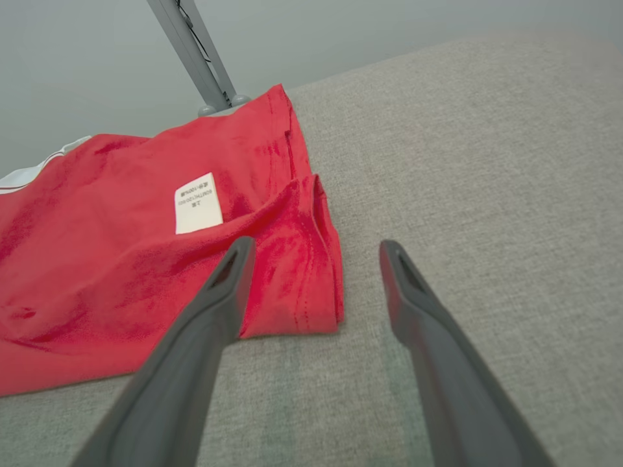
I want the one farther from the camera, the spot at pixel (x=471, y=220) or the spot at pixel (x=589, y=353).
The spot at pixel (x=471, y=220).
How far back from the lens is the spot at pixel (x=389, y=186)?
19.3cm.
For this image, determine the depth of the spot at pixel (x=322, y=421).
12.9cm.
Which one is more in the foreground, the spot at pixel (x=474, y=209) or the spot at pixel (x=221, y=411)?
The spot at pixel (x=221, y=411).
So how far away from us is the spot at pixel (x=193, y=254) in this picture?
16.4cm.
How far apart, point to point, are the spot at pixel (x=474, y=209) and the spot at pixel (x=389, y=186)?
5.0cm.
